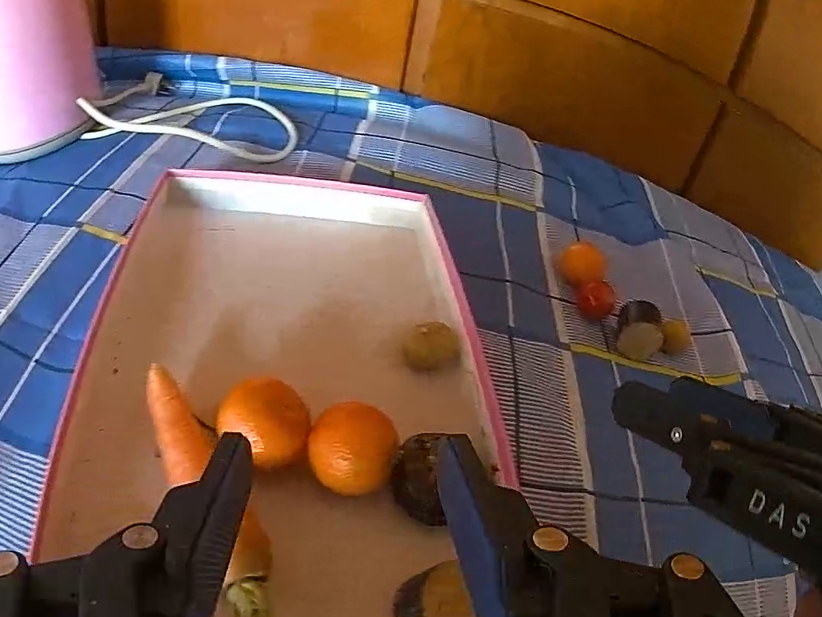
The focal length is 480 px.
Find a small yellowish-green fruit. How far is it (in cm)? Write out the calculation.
Location: (431, 346)
Opposite edges: (400, 351), (459, 343)
Size in pixels = sqrt((459 - 400)^2 + (351 - 343)^2) = 60 px
Actual size ≈ 3.2 cm
Distance from the camera = focal length * actual size / size in pixels = 480 * 3.2 / 60 = 25.6 cm
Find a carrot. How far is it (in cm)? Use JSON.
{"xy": [179, 438], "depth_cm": 18.4}
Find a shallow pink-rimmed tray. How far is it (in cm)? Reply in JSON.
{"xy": [269, 274], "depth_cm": 29.2}
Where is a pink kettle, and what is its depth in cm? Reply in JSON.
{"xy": [22, 38], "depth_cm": 29.5}
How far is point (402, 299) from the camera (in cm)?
29.2
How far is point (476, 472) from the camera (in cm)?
9.9
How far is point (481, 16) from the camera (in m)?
0.421
